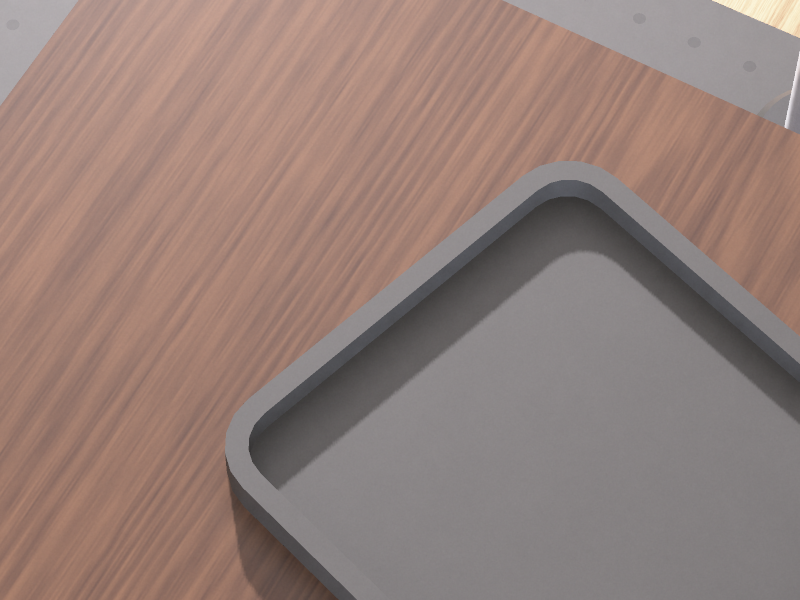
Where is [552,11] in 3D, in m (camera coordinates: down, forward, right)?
(-0.141, 1.502, 0.074)

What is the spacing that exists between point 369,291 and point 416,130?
5.7 centimetres

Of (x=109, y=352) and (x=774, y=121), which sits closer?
(x=109, y=352)

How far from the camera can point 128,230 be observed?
89.2cm

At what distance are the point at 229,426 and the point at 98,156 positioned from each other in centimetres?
10.5

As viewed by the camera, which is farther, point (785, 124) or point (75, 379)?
point (785, 124)

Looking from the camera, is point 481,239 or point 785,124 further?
point 785,124

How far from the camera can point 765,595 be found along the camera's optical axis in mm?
832

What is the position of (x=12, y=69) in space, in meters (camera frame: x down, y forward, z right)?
(-0.111, 1.484, -0.187)

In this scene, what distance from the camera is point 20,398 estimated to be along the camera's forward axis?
86.5 centimetres

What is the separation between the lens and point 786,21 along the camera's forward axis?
252.4 cm

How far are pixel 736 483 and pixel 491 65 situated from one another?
0.510 ft

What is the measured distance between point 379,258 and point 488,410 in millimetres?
60

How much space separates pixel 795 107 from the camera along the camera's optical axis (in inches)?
54.33

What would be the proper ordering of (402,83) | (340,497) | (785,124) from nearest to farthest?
1. (340,497)
2. (402,83)
3. (785,124)

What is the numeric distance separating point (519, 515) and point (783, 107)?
2.049 ft

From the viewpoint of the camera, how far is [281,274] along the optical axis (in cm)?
88.5

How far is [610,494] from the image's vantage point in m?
0.847

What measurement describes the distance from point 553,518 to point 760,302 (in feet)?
0.286

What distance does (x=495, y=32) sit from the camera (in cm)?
92.7

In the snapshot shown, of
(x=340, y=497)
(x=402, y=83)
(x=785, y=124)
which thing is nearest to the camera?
(x=340, y=497)

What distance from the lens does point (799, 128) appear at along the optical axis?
54.51 inches

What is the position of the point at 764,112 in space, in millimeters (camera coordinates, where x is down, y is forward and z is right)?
(-87, 1432, 170)
